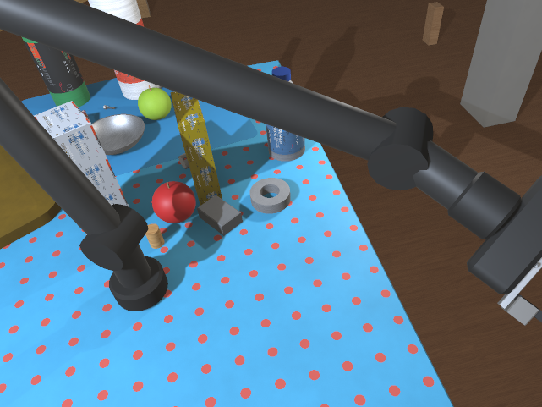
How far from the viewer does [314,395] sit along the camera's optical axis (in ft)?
1.60

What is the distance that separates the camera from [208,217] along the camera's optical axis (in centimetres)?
67.2

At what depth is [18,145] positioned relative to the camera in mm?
432

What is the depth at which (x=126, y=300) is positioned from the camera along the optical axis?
1.856 feet

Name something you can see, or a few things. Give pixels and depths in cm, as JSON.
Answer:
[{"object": "block", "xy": [220, 215], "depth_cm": 67.1}, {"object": "bowl", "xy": [118, 132], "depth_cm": 88.8}, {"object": "box", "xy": [196, 145], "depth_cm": 63.8}]

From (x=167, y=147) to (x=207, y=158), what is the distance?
0.714 feet

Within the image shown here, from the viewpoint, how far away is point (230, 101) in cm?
38.3

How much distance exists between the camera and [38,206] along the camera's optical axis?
29.61 inches

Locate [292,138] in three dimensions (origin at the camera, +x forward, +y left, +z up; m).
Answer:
(0.754, -0.038, 0.112)

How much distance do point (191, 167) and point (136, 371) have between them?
0.29 meters

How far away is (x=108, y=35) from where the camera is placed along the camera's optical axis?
359 mm

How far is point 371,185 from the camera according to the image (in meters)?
1.87

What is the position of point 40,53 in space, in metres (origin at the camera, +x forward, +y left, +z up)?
(0.887, 0.459, 0.297)

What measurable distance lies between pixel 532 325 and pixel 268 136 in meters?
1.13
